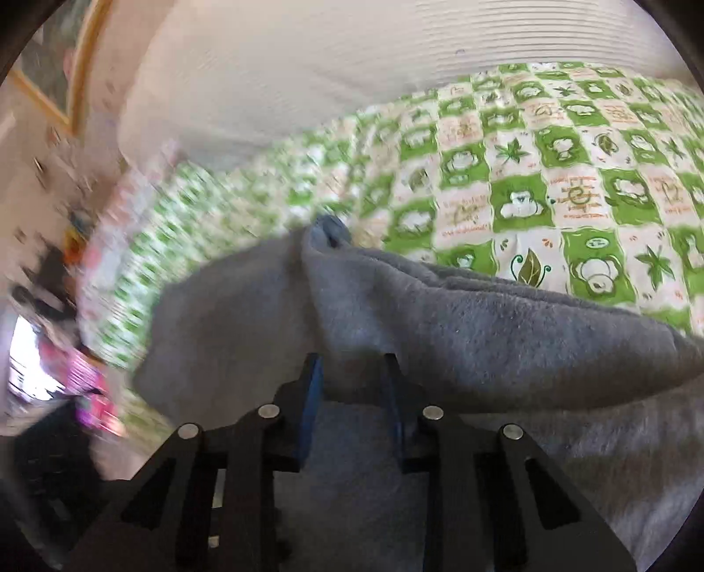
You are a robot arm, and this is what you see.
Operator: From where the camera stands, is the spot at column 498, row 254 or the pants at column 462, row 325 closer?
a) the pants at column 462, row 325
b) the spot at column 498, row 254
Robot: a
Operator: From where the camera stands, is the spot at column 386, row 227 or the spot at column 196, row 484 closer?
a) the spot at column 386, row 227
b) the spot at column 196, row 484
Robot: b
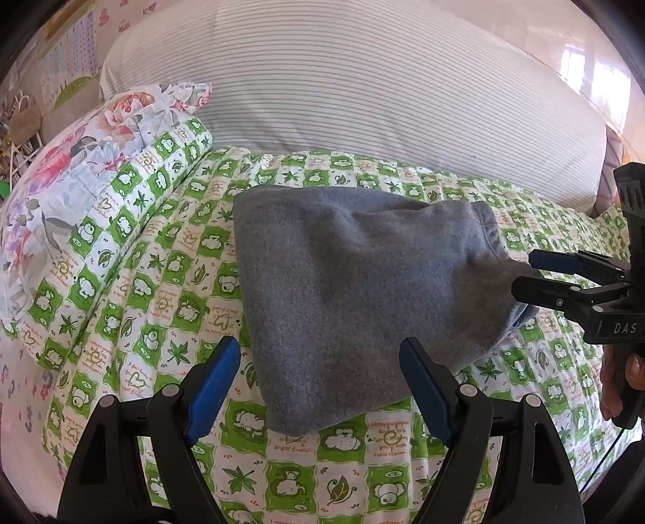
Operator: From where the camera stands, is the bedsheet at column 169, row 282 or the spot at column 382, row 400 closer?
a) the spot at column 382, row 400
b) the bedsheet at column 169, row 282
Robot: a
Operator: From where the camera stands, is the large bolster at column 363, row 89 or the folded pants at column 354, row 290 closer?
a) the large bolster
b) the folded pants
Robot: b
